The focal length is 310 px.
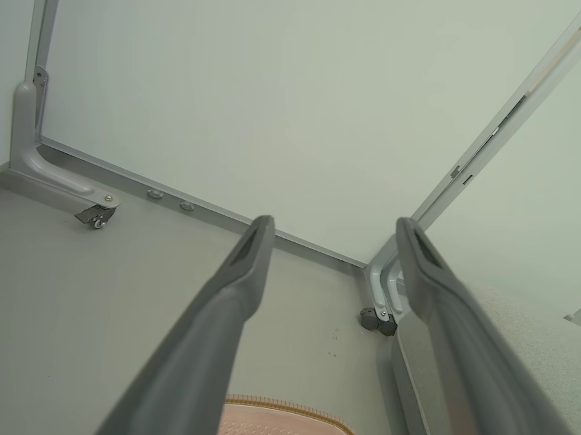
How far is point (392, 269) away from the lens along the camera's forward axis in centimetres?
97.6

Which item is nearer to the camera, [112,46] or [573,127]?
[112,46]

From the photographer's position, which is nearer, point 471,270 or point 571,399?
point 571,399

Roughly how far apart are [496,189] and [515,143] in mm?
140

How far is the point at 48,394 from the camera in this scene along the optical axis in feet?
1.54

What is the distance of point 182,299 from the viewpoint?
27.00 inches

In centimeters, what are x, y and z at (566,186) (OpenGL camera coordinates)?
(82.7, 9.4, -82.0)

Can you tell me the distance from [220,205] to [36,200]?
1.288 feet

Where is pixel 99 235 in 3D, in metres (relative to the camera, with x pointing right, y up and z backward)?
(-0.417, -0.038, -0.716)

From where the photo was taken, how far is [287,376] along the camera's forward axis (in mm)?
659

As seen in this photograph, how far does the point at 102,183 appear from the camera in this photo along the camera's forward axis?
0.84m

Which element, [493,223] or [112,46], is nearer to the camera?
[112,46]

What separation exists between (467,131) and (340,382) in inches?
27.30

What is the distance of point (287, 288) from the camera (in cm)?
85.4

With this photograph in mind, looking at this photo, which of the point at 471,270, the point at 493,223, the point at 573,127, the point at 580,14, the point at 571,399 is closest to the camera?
the point at 571,399

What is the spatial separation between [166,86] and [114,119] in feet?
0.48

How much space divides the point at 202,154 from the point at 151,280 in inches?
12.22

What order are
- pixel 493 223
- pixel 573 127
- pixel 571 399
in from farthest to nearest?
pixel 493 223, pixel 573 127, pixel 571 399

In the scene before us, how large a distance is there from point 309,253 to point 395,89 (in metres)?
0.57

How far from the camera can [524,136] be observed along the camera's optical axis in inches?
29.12

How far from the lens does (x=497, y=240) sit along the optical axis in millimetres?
936

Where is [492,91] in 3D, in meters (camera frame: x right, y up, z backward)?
(0.490, 0.306, -0.682)

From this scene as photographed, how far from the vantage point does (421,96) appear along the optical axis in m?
0.69
